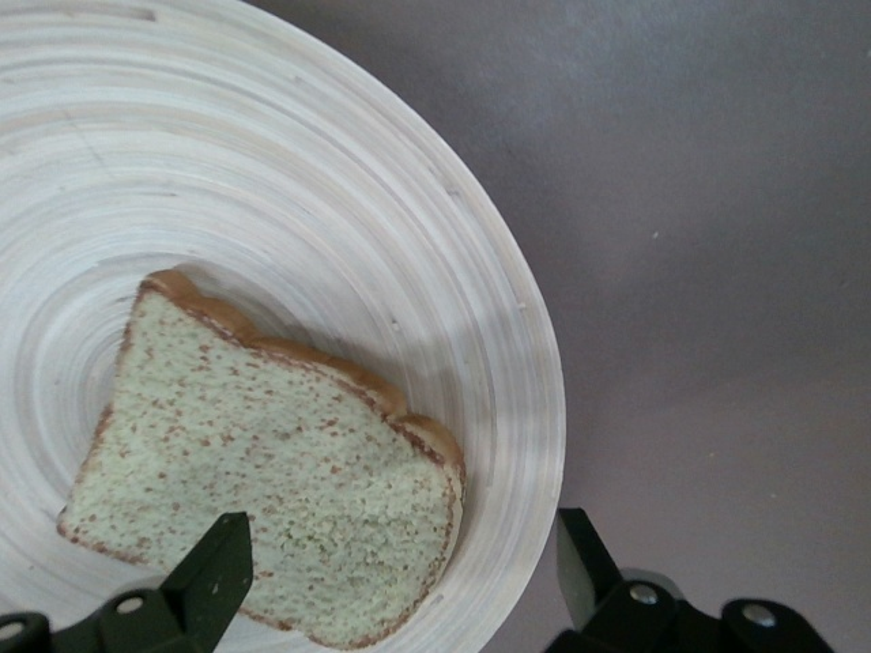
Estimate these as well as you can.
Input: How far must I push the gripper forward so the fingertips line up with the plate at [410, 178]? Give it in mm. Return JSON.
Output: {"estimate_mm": 12}
